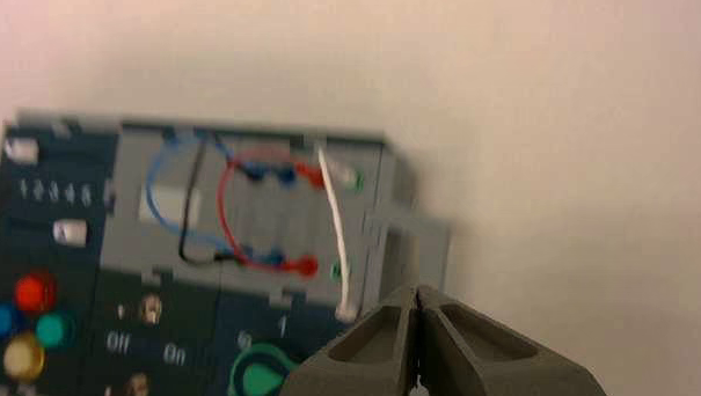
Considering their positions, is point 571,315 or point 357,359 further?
point 571,315

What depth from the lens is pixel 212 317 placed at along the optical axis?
12.94 inches

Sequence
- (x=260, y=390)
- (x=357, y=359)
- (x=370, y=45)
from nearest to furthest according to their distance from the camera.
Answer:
1. (x=357, y=359)
2. (x=260, y=390)
3. (x=370, y=45)

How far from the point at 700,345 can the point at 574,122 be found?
177mm

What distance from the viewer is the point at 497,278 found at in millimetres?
359

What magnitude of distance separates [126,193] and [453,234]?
0.783 feet

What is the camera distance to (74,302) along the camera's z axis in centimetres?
36.3

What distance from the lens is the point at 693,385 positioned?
309mm

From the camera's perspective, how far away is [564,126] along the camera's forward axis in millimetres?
353

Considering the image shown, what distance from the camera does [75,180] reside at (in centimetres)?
37.8

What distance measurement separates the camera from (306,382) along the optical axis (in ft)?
0.251

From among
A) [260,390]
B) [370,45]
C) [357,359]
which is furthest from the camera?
[370,45]

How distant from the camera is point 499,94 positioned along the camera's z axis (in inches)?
14.56

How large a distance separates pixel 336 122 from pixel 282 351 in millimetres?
192

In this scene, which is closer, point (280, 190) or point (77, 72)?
point (280, 190)

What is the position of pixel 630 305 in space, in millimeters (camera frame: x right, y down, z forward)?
(198, 76, 329)

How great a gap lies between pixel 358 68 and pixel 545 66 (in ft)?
0.479

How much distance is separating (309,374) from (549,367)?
41mm

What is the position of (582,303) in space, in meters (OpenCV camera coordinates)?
(0.167, 0.076, 0.340)

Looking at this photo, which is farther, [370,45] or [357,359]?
[370,45]

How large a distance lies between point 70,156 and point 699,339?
18.36 inches

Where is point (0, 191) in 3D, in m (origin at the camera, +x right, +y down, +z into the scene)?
(-0.268, -0.005, 0.399)

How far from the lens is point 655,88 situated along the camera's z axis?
1.103ft
